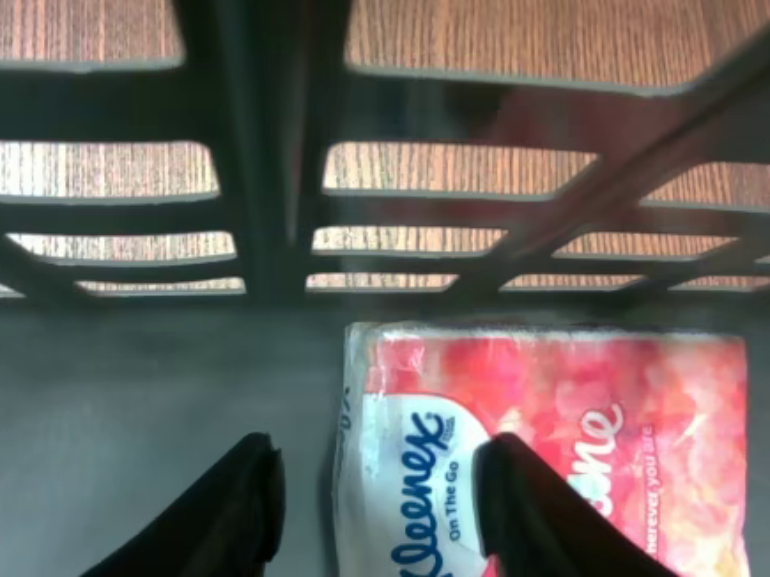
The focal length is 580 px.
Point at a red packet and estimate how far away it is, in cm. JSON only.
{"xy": [622, 400], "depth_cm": 10.1}
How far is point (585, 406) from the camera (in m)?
0.099
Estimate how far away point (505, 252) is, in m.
0.085
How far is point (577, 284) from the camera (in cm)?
10.4
